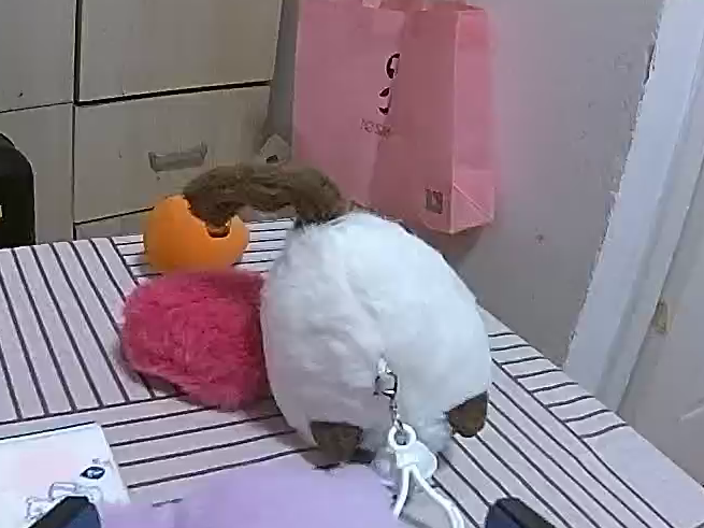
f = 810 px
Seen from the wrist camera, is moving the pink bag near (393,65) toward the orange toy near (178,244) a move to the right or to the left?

left

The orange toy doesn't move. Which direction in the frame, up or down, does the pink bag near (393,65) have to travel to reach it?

down

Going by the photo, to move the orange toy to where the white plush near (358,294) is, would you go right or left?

right

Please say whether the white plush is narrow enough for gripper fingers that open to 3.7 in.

yes

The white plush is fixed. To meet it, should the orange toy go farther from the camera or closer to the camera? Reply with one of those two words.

closer

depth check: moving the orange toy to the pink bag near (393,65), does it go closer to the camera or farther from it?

farther

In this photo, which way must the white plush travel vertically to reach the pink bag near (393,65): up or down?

up

